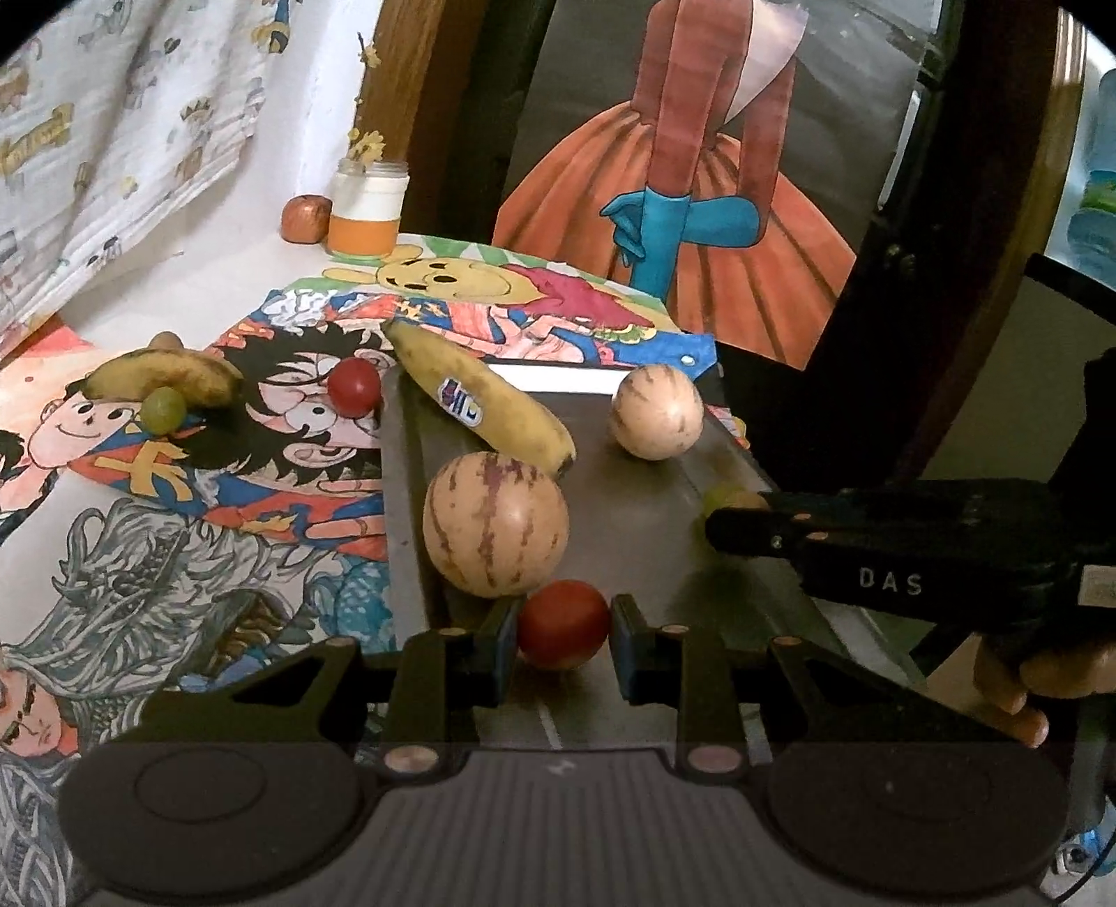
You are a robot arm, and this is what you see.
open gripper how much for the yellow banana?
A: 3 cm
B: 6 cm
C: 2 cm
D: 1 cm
A
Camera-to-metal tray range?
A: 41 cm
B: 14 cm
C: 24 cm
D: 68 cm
C
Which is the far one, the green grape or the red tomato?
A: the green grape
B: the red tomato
A
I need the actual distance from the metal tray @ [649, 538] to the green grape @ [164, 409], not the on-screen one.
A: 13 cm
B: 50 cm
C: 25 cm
C
